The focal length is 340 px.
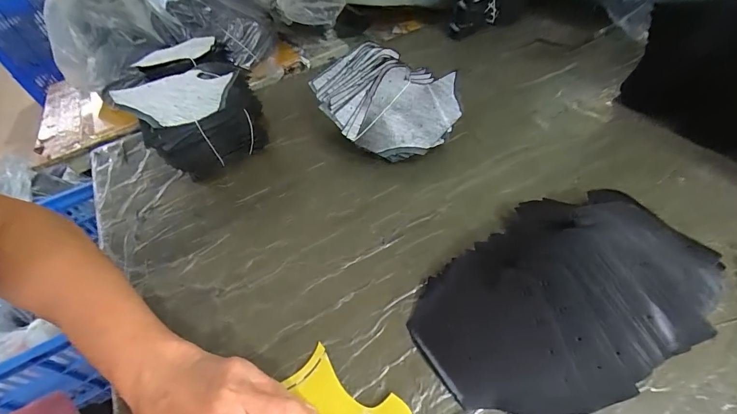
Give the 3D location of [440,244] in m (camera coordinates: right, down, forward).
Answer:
(0.075, 0.040, 0.358)

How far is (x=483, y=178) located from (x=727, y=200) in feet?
0.798

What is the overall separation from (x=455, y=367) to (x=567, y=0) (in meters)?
0.659

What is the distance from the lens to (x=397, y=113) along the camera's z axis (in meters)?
0.418

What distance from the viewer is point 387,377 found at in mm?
276

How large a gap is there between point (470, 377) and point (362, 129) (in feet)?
0.943

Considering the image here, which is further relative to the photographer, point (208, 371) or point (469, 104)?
point (469, 104)

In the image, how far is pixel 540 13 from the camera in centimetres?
64.6

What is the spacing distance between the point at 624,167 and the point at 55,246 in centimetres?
58.4

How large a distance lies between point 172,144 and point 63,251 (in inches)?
5.78

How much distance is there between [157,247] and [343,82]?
303 millimetres

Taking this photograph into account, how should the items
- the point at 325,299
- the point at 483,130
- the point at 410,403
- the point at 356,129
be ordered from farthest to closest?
the point at 483,130, the point at 356,129, the point at 325,299, the point at 410,403

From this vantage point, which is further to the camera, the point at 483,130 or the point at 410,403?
the point at 483,130

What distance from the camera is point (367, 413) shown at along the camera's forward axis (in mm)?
257

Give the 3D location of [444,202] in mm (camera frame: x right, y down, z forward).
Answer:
(88, -5, 398)

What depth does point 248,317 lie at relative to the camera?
1.046ft

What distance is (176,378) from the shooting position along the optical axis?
0.776 ft

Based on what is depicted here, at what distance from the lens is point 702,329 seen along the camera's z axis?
0.805 ft

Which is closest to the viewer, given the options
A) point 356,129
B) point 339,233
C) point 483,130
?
point 339,233

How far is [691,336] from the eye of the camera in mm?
245

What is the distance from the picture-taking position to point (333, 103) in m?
0.442

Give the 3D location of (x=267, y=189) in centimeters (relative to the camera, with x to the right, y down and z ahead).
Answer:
(-12.6, -2.1, 42.9)

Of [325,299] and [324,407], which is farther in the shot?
[325,299]
